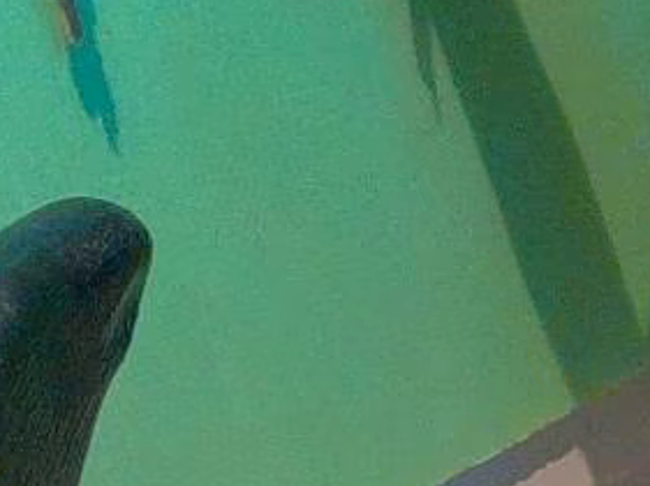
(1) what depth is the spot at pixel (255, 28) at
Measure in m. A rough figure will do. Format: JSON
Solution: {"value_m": 0.26}
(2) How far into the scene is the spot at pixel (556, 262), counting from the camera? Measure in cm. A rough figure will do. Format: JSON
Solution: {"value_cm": 36}
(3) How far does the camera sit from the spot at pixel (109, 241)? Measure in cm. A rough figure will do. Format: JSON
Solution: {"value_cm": 9}
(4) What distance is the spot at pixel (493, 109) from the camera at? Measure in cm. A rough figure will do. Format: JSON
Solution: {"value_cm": 32}
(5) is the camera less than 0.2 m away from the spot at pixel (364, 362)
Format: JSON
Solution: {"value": false}
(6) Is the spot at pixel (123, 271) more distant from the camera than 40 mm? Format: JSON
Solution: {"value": true}
